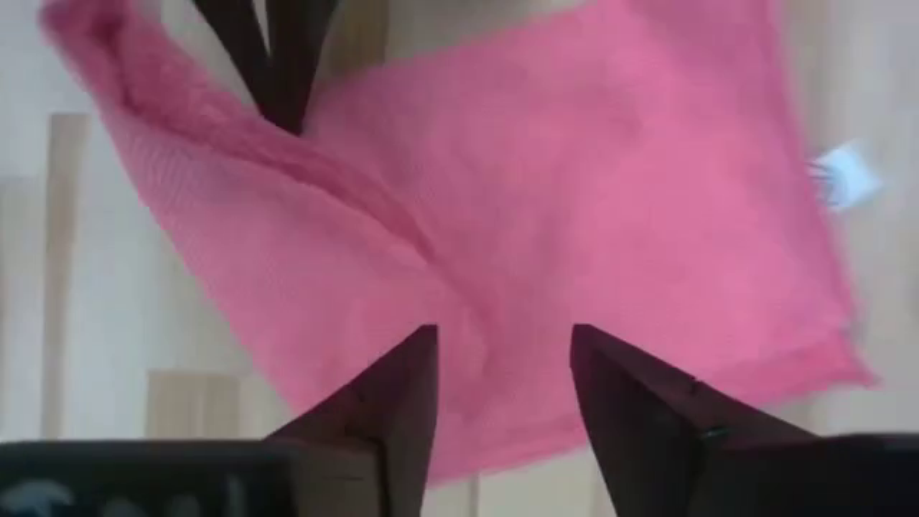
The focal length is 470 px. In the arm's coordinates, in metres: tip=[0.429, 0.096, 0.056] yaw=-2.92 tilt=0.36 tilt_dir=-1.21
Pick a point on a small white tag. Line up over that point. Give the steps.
Small white tag: at (847, 178)
Going straight down, the gripper lands at: (497, 310)
Error right in the picture: about 0.128 m
Error up in the picture: about 0.050 m
Picture right, in the arm's axes = (cos(yaw), sin(yaw)) = (cos(-2.92), sin(-2.92)) = (-0.976, -0.220)
Picture up, in the arm's axes = (-sin(yaw), cos(yaw)) = (0.220, -0.976)
Move = error right * picture right + error up * picture up = 0.128 * (-0.976, -0.220) + 0.050 * (0.220, -0.976) = (-0.114, -0.077) m
Goal = tip + move = (0.429, 0.096) + (-0.114, -0.077) = (0.315, 0.019) m
Length of the move = sqrt((-0.114)^2 + (-0.077)^2) = 0.138 m
Lined up already (within 0.02 m)? 0.138 >= 0.02, so no
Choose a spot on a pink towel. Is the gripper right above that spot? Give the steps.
Pink towel: at (540, 180)
Going straight down, the gripper lands at: (497, 310)
Error right in the picture: about 0.015 m
Error up in the picture: about 0.049 m
Picture right, in the arm's axes = (cos(yaw), sin(yaw)) = (cos(-2.92), sin(-2.92)) = (-0.976, -0.220)
Picture up, in the arm's axes = (-sin(yaw), cos(yaw)) = (0.220, -0.976)
Move = error right * picture right + error up * picture up = 0.015 * (-0.976, -0.220) + 0.049 * (0.220, -0.976) = (-0.004, -0.051) m
Goal = tip + move = (0.429, 0.096) + (-0.004, -0.051) = (0.425, 0.045) m
Length of the move = sqrt((-0.004)^2 + (-0.051)^2) = 0.051 m
Lined up (within 0.02 m)? 0.051 >= 0.02, so no
